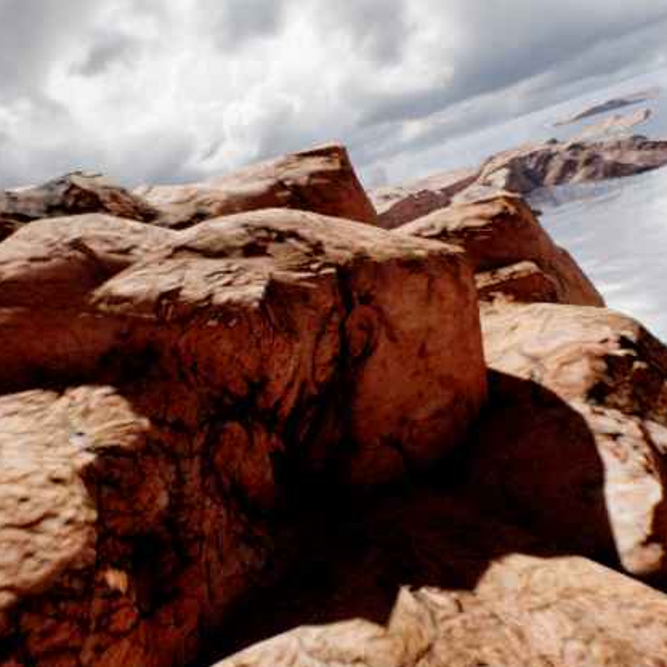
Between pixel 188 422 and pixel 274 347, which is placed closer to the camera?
pixel 188 422

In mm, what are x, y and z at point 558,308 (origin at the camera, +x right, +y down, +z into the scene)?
(11794, -1517, 29001)

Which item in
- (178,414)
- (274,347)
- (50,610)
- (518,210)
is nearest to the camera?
(50,610)

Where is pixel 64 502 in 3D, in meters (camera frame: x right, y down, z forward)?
(-6.07, 3.76, 11.34)

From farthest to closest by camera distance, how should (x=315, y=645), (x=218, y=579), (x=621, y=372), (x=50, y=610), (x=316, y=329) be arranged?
(x=621, y=372)
(x=316, y=329)
(x=218, y=579)
(x=315, y=645)
(x=50, y=610)

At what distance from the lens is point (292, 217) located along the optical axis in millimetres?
23242

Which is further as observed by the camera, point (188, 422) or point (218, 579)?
point (188, 422)

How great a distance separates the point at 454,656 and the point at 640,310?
192 feet

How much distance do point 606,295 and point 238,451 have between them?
6320 centimetres

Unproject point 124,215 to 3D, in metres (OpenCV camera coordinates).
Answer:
(-9.45, -5.32, 21.70)

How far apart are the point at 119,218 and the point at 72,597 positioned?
1482 centimetres

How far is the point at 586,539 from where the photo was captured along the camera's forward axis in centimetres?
1883

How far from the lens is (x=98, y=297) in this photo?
17.0m

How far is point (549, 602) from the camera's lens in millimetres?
14739

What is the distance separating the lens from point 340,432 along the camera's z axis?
2092 cm

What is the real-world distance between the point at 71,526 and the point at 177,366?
6.36m

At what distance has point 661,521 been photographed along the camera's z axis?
1809 cm

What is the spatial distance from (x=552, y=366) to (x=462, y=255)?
6.35 m

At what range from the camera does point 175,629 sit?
1275 centimetres

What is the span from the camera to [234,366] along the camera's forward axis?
54.0ft

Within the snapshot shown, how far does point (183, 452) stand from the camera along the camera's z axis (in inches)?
601

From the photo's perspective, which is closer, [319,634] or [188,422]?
[319,634]

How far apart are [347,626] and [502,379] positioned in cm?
1627
